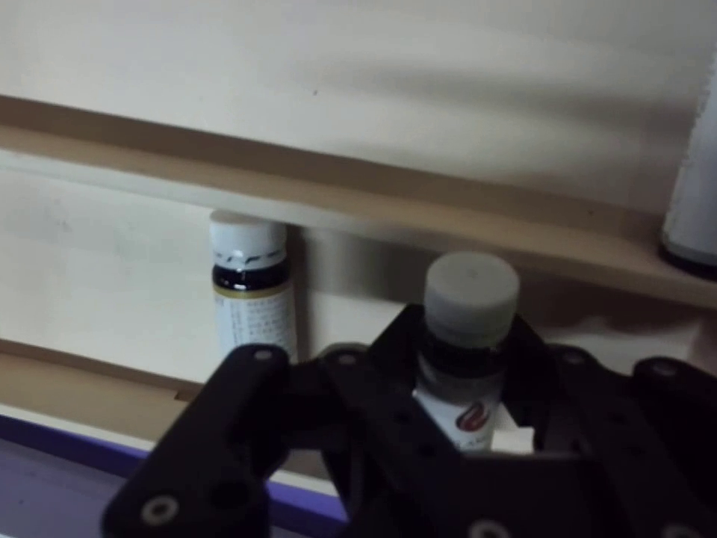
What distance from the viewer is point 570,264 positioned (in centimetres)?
13.9

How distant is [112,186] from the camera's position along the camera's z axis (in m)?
0.147

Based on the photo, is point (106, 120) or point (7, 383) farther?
point (7, 383)

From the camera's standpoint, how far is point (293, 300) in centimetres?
17.0

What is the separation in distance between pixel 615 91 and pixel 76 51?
0.482ft

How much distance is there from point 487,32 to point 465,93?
15mm

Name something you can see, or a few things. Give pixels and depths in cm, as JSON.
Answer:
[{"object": "pale cap", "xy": [470, 300], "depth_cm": 12.6}]

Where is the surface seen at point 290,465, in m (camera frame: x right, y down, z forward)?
(-0.015, 0.044, 0.121)

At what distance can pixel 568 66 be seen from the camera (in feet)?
0.454

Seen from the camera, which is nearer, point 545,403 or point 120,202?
point 545,403

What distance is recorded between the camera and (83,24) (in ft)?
0.500

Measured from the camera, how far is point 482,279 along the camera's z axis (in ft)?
0.427

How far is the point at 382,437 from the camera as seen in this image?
93mm

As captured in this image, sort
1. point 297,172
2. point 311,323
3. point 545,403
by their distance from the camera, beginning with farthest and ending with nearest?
point 311,323 > point 297,172 > point 545,403

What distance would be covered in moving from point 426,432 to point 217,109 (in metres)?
0.110

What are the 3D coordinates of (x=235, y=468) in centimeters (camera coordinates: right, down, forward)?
(-2.0, 3.2, 8.8)

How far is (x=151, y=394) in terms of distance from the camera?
0.651ft

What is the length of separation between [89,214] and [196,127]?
0.161ft
